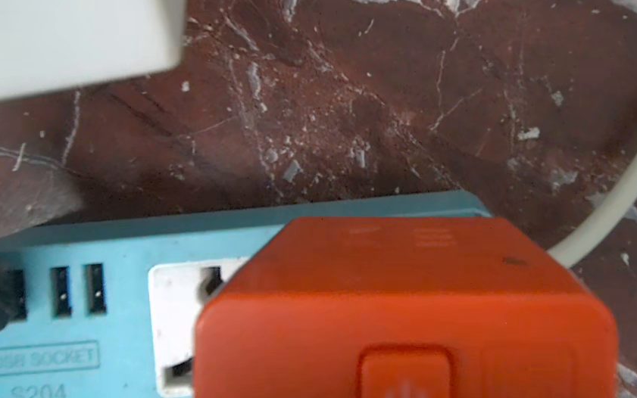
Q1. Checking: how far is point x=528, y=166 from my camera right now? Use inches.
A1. 6.6 in.

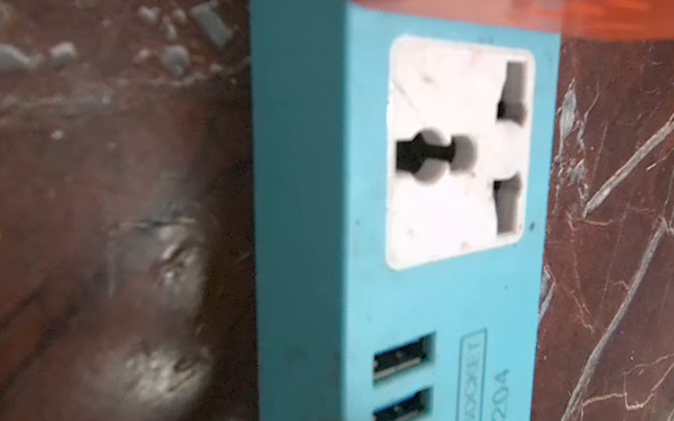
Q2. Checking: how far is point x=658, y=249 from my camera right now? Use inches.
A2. 7.8 in.

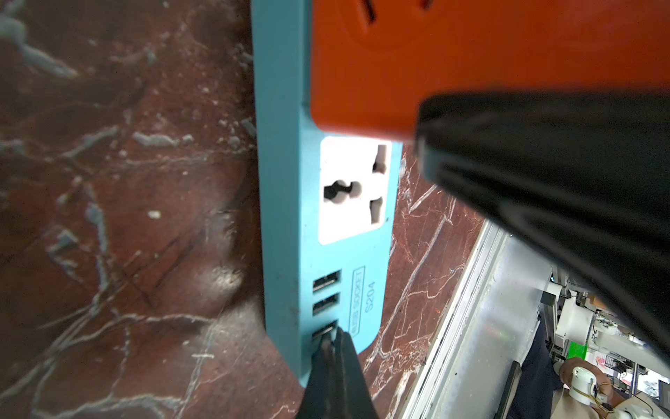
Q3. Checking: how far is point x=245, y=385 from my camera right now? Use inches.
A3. 4.4 in.

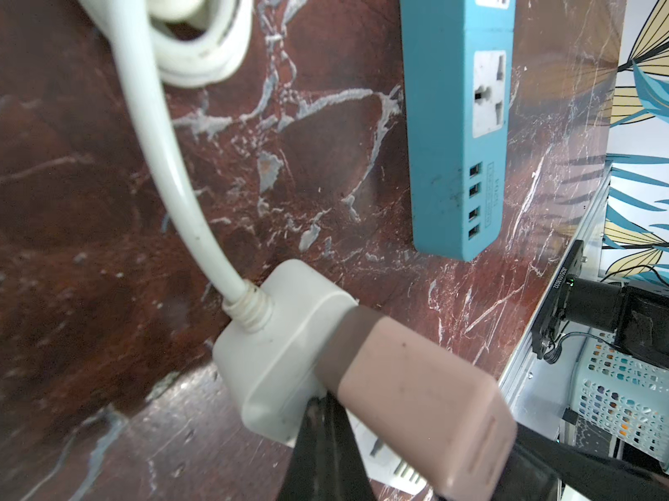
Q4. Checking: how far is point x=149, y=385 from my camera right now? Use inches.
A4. 3.5 in.

